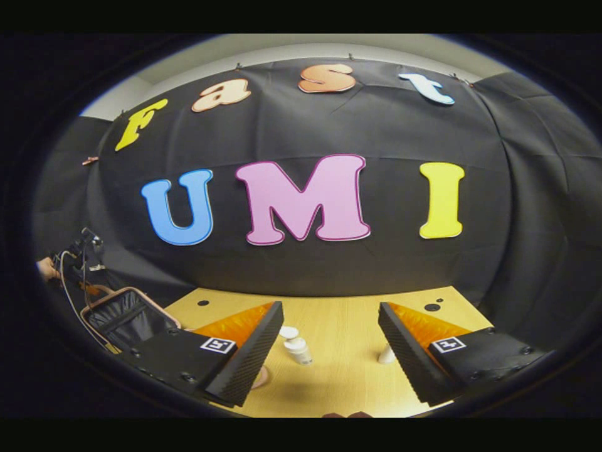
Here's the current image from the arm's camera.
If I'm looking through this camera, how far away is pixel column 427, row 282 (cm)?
54.2 cm
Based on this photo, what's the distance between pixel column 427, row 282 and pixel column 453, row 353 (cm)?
65.6 cm
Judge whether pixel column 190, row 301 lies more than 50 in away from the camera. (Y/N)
N
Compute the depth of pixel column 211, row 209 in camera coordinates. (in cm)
56.9 cm
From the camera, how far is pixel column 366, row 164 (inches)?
18.2 in
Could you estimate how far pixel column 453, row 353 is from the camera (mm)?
40 mm
